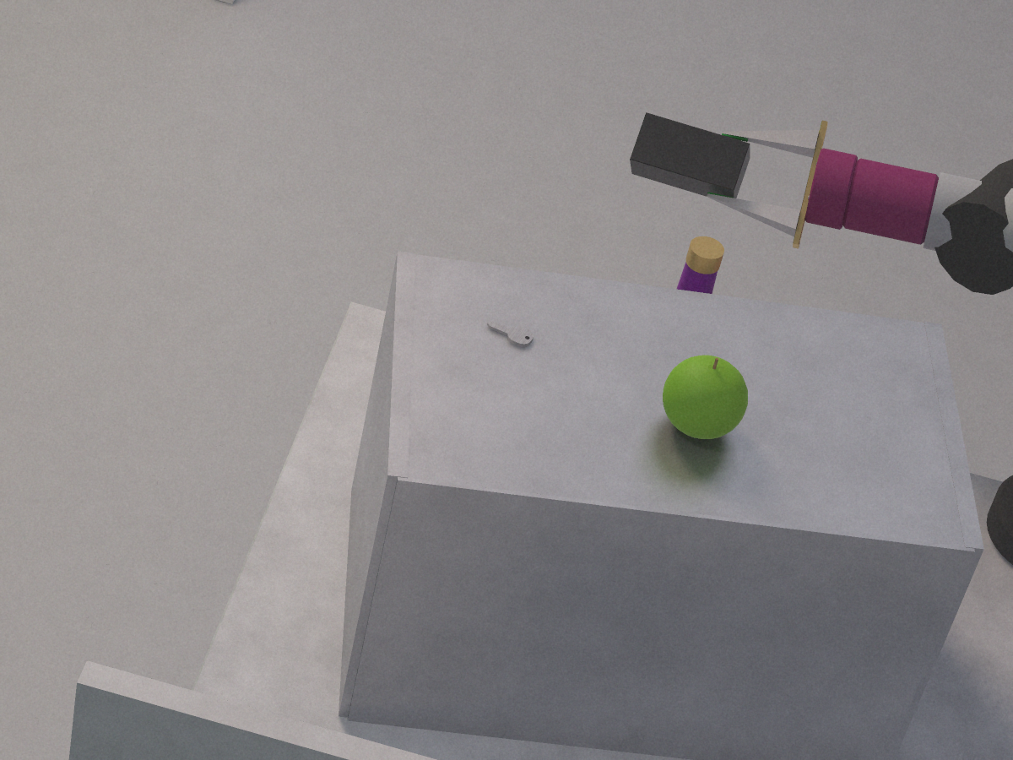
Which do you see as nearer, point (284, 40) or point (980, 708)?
point (980, 708)

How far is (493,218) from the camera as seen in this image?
405.8 centimetres

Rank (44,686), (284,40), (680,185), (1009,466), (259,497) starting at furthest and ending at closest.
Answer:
(284,40) → (1009,466) → (259,497) → (44,686) → (680,185)

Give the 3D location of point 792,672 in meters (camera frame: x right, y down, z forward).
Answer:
(0.233, 0.239, 2.179)

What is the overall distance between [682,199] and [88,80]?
0.941 m

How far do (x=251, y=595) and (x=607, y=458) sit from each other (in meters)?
0.387

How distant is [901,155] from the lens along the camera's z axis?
14.325 ft

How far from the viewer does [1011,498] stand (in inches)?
98.94

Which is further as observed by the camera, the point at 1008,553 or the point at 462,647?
the point at 1008,553

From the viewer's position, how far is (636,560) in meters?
2.090

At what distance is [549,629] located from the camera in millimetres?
2143

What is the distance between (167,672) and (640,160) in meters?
1.074

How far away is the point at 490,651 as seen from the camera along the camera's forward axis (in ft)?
7.089

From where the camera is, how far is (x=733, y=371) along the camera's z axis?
6.894 feet

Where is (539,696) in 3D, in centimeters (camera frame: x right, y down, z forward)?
(2.7, 26.0, 219.7)

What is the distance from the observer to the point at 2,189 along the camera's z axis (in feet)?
12.816

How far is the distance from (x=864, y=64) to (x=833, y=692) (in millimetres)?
2502
